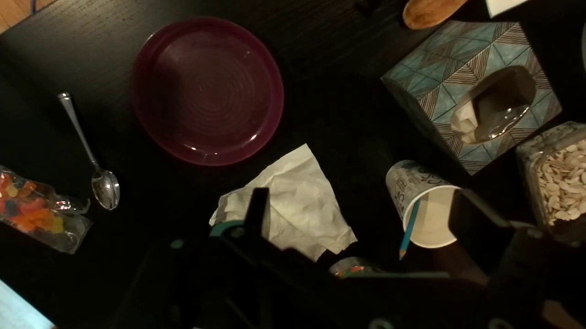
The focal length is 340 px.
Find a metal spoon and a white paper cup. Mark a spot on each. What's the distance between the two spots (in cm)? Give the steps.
Metal spoon: at (104, 182), depth ~ 45.9 cm
White paper cup: at (414, 184), depth ~ 42.0 cm
Offset in the image plane ~ 40.9 cm
Depth offset = 45.9 - 42.0 = 3.9 cm
Total distance = sqrt(offset in the image plane**2 + depth offset**2) = sqrt(40.9**2 + 3.9**2) = 41.1 cm
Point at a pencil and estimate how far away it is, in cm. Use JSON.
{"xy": [415, 204], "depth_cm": 43.4}
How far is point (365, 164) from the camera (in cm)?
49.2
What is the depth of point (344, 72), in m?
0.437
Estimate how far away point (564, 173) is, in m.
0.502
